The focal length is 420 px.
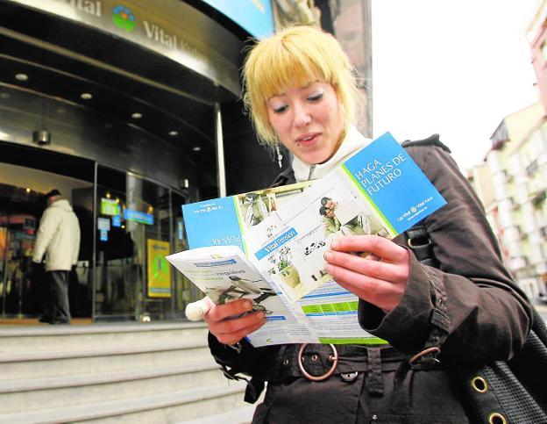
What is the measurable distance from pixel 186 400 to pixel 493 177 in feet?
135

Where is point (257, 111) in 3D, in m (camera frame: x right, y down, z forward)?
(-0.05, -0.30, 1.26)

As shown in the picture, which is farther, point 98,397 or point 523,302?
point 98,397

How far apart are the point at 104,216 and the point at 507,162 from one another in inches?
1461

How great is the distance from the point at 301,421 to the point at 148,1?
5.57m

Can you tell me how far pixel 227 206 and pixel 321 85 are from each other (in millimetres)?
421

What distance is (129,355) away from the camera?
3.61 m

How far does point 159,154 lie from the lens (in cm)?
809

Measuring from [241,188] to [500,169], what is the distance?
3707 centimetres

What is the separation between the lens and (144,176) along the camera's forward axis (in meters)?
7.77

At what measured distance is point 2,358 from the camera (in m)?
2.97

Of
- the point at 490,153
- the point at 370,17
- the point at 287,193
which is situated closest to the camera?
the point at 287,193

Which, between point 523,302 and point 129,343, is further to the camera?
point 129,343

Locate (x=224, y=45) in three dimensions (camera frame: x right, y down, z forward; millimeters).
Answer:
(-711, -2433, 6141)

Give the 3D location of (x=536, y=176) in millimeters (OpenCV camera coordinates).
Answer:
(19801, -2645, 31703)

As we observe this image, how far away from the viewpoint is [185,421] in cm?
319

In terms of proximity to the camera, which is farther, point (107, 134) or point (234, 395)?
point (107, 134)

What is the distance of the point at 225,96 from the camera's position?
21.2 feet

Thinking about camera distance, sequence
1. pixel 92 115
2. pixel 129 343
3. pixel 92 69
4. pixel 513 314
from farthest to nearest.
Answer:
pixel 92 115
pixel 92 69
pixel 129 343
pixel 513 314

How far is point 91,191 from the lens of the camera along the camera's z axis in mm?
7867

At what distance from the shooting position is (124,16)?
16.7ft

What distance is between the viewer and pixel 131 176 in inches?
297

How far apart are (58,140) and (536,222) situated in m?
39.8
